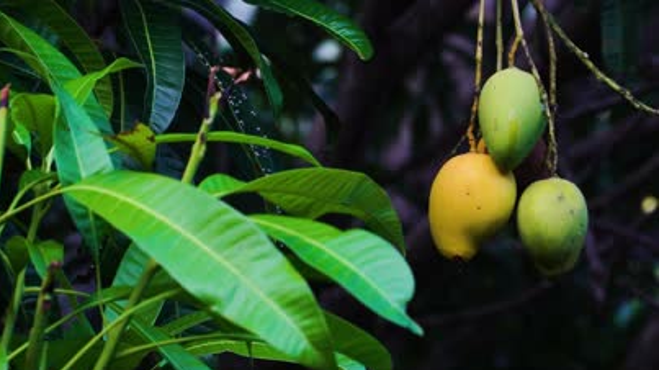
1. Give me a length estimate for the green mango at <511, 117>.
around 0.09 m
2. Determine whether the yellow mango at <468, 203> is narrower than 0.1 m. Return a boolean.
true
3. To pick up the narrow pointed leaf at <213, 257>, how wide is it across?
around 0.06 m
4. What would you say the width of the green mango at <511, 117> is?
around 0.06 m
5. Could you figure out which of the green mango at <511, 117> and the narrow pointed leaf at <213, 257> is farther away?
the green mango
